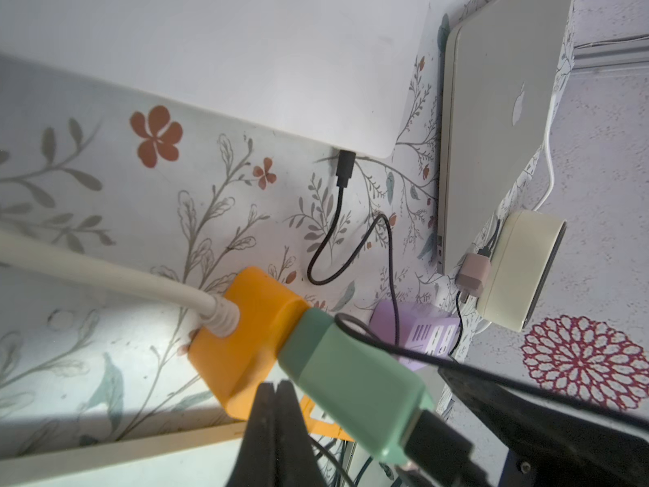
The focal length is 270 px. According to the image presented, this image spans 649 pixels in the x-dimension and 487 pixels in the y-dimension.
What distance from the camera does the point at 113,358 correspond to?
0.270ft

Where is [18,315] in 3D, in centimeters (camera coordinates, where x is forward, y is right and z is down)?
(6.0, -8.1, 1.8)

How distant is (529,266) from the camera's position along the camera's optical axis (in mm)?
506

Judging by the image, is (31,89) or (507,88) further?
(507,88)

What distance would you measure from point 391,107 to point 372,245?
80mm

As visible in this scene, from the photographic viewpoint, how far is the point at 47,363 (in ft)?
0.223

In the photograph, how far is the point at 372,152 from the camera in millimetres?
139

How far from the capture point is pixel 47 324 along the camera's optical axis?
6.6cm

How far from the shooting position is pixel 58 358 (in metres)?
0.070

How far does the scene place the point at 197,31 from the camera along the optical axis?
0.068m

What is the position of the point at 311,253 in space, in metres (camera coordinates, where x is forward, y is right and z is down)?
(0.143, -0.008, 0.005)

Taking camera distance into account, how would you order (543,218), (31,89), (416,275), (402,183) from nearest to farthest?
(31,89)
(402,183)
(416,275)
(543,218)

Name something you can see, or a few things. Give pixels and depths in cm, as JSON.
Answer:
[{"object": "plug", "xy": [345, 168], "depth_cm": 13.3}, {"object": "mint green charger", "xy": [349, 378], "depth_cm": 8.7}, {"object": "purple socket block", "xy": [422, 334], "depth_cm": 23.2}]

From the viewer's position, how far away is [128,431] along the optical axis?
0.094 metres

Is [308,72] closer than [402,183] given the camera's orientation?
Yes

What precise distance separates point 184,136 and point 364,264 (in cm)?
13.6

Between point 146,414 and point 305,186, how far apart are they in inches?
4.37

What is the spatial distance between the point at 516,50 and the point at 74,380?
36.9cm
